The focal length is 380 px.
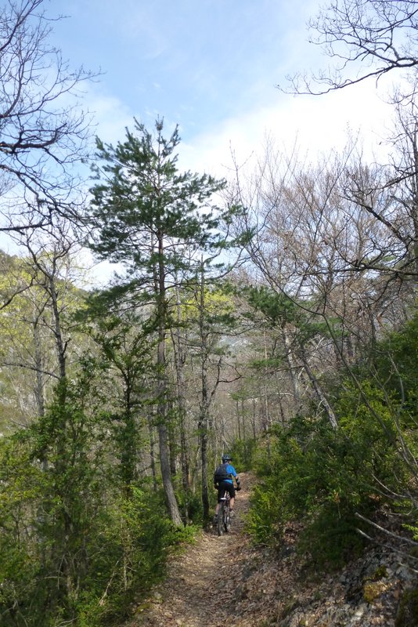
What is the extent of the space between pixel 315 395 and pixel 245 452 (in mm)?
13008

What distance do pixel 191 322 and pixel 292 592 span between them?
6.88 metres

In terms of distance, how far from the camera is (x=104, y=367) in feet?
20.6

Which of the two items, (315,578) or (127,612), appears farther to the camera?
(127,612)

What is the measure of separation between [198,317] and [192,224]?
3335 millimetres

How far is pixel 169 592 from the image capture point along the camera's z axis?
651cm

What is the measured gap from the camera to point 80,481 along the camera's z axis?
5105 millimetres

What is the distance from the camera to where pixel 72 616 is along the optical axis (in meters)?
4.60

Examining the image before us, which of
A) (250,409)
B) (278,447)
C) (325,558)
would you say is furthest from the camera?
(250,409)

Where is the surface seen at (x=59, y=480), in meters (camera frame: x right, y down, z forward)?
(-1.91, 2.14, 4.89)

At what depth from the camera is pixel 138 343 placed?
758cm

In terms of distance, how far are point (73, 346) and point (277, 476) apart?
14.6 metres

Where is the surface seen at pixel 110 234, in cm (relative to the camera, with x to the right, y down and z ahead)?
(-236, -189, 920)

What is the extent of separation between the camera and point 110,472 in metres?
5.83

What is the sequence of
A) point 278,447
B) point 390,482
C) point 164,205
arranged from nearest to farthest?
point 390,482 < point 278,447 < point 164,205

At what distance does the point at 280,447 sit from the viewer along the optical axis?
723 centimetres

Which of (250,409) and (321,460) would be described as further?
(250,409)

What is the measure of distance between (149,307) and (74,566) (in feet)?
22.9

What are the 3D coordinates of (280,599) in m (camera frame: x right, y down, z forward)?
(0.92, 3.69, 4.94)

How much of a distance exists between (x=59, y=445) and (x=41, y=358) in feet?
37.9

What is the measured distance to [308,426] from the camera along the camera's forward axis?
650 centimetres

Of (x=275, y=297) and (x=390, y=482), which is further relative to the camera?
(x=275, y=297)

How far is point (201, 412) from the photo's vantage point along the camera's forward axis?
10969 mm
